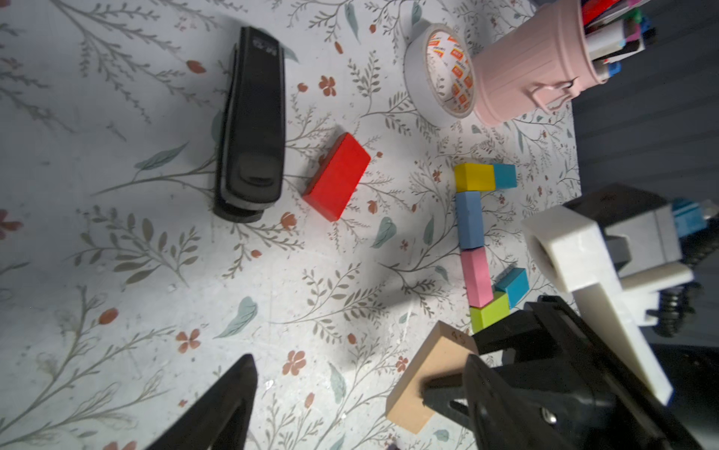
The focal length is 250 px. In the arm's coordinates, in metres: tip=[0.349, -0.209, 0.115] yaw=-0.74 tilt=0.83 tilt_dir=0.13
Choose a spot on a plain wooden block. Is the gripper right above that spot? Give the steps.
Plain wooden block: at (440, 358)
Spot straight below the gripper: (280, 320)
Offset right in the picture ≈ 0.071 m
Offset up in the picture ≈ -0.017 m
Picture right, in the arm's axes = (cos(yaw), sin(yaw)) = (cos(-0.74), sin(-0.74)) = (0.738, -0.674)
Picture up, in the arm's axes = (-sin(yaw), cos(yaw)) = (0.674, 0.738)
Move = offset right * picture right + offset up * picture up = 0.071 * (0.738, -0.674) + (-0.017) * (0.674, 0.738) = (0.041, -0.060) m
Target = tip + move = (0.349, -0.209) + (0.041, -0.060) = (0.390, -0.269) m
Length of the move = sqrt(0.041^2 + (-0.060)^2) = 0.073 m
Lined up (within 0.02 m)? 0.073 >= 0.02, so no
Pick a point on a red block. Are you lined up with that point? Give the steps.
Red block: at (333, 185)
Spot straight below the gripper: (280, 320)
Offset right in the picture ≈ 0.030 m
Offset up in the picture ≈ 0.089 m
Picture right, in the arm's axes = (cos(yaw), sin(yaw)) = (cos(-0.74), sin(-0.74)) = (0.738, -0.674)
Picture up, in the arm's axes = (-sin(yaw), cos(yaw)) = (0.674, 0.738)
Move = offset right * picture right + offset up * picture up = 0.030 * (0.738, -0.674) + 0.089 * (0.674, 0.738) = (0.082, 0.045) m
Target = tip + move = (0.349, -0.209) + (0.082, 0.045) = (0.431, -0.164) m
Length of the move = sqrt(0.082^2 + 0.045^2) = 0.094 m
Lined up (within 0.02 m)? 0.094 >= 0.02, so no
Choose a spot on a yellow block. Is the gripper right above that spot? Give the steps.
Yellow block: at (473, 177)
Spot straight below the gripper: (280, 320)
Offset right in the picture ≈ 0.210 m
Offset up in the picture ≈ 0.125 m
Picture right, in the arm's axes = (cos(yaw), sin(yaw)) = (cos(-0.74), sin(-0.74)) = (0.738, -0.674)
Picture up, in the arm's axes = (-sin(yaw), cos(yaw)) = (0.674, 0.738)
Move = offset right * picture right + offset up * picture up = 0.210 * (0.738, -0.674) + 0.125 * (0.674, 0.738) = (0.239, -0.049) m
Target = tip + move = (0.349, -0.209) + (0.239, -0.049) = (0.588, -0.258) m
Length of the move = sqrt(0.239^2 + (-0.049)^2) = 0.244 m
Lined up (within 0.02 m)? 0.244 >= 0.02, so no
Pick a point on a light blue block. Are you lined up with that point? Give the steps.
Light blue block: at (468, 200)
Spot straight below the gripper: (280, 320)
Offset right in the picture ≈ 0.201 m
Offset up in the picture ≈ 0.098 m
Picture right, in the arm's axes = (cos(yaw), sin(yaw)) = (cos(-0.74), sin(-0.74)) = (0.738, -0.674)
Picture up, in the arm's axes = (-sin(yaw), cos(yaw)) = (0.674, 0.738)
Move = offset right * picture right + offset up * picture up = 0.201 * (0.738, -0.674) + 0.098 * (0.674, 0.738) = (0.214, -0.063) m
Target = tip + move = (0.349, -0.209) + (0.214, -0.063) = (0.563, -0.272) m
Length of the move = sqrt(0.214^2 + (-0.063)^2) = 0.223 m
Lined up (within 0.02 m)? 0.223 >= 0.02, so no
